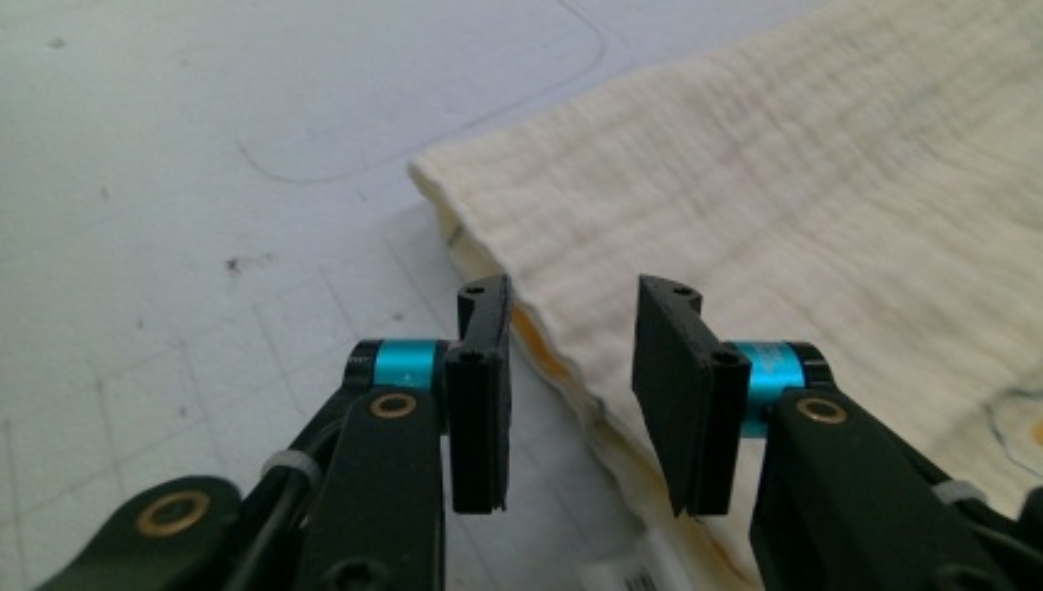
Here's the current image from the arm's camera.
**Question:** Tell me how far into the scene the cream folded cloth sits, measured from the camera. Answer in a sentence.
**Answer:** The cream folded cloth appears at a camera distance of 17.1 cm.

